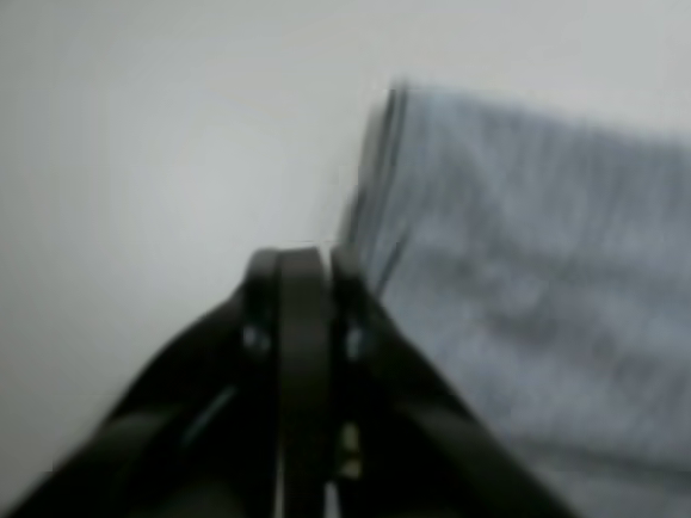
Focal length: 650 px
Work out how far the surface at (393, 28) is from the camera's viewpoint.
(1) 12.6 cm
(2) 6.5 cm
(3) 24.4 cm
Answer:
3
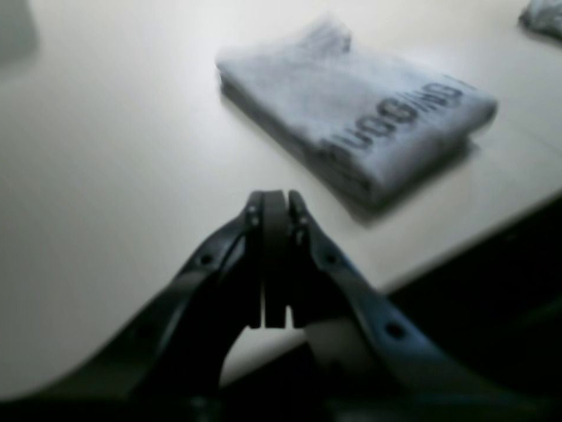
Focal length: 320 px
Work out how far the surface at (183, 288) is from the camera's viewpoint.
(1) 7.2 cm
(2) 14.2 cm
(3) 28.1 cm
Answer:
1
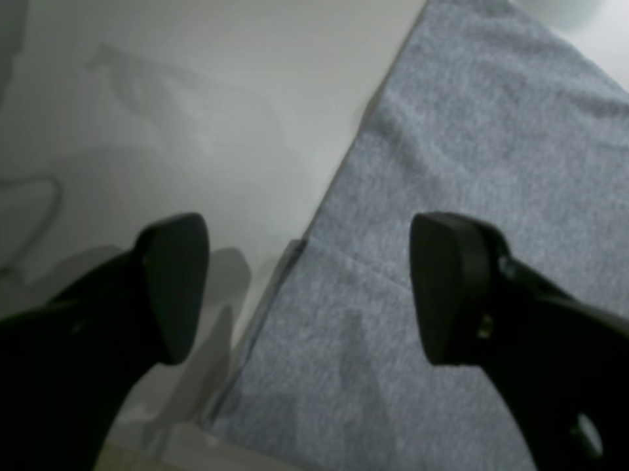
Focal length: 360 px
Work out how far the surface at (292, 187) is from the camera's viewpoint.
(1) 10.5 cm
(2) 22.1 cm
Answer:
2
